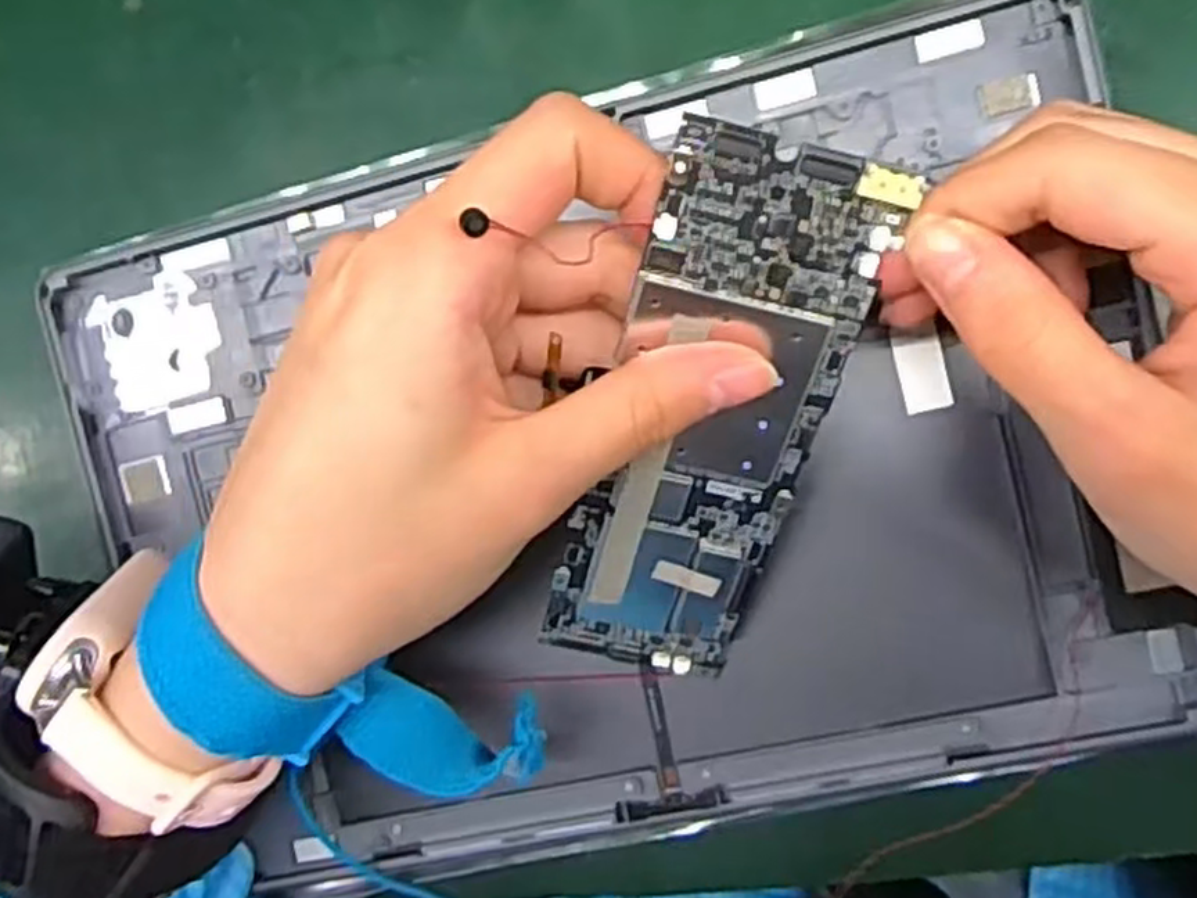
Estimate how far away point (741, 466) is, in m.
0.203
